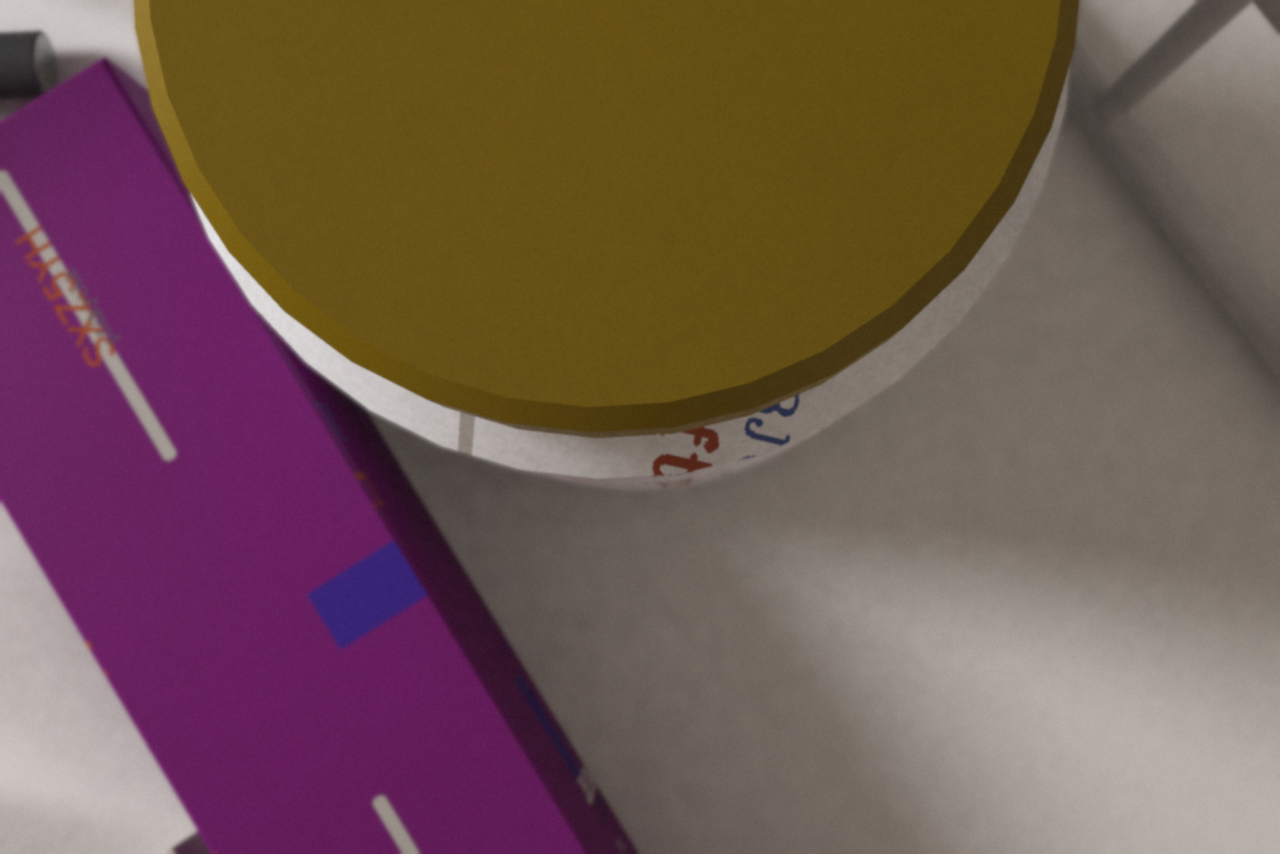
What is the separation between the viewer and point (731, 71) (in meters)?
0.135

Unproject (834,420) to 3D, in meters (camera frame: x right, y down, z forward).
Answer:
(0.018, -0.001, 0.153)

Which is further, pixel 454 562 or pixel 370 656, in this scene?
pixel 454 562

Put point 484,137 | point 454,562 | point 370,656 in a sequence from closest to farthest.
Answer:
point 484,137
point 370,656
point 454,562

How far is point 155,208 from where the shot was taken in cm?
22.3

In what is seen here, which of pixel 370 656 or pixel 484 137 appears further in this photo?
pixel 370 656

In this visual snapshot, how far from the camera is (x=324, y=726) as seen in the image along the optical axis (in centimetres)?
21.8

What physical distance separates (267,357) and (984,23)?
119 millimetres

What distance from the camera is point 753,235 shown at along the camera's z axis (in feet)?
0.441

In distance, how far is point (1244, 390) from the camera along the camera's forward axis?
0.845ft

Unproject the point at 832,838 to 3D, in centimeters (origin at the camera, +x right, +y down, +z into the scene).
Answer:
(3.0, 6.5, 25.6)

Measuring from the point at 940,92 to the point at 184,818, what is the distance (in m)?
0.181

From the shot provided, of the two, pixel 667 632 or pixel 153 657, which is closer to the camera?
pixel 153 657

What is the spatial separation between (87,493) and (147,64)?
9.8 cm

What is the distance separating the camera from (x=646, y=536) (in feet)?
0.850

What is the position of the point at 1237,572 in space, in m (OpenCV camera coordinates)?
(0.094, 0.023, 0.256)

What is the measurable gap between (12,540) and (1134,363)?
182 mm

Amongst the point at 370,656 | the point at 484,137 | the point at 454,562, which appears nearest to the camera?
the point at 484,137

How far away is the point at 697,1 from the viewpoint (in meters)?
0.136

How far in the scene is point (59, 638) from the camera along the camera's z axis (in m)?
0.261

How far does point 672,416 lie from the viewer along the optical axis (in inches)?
5.32

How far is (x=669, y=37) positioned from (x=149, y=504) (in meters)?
0.117
